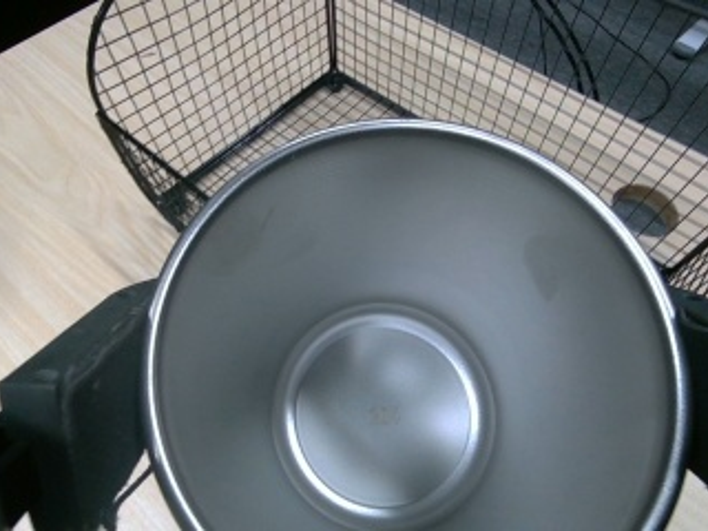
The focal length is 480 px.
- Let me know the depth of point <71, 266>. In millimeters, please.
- Roughly 354 mm
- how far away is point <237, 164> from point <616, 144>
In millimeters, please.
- Roughly 313 mm
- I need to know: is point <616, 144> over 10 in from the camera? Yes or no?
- Yes
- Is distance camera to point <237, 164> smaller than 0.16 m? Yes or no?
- No
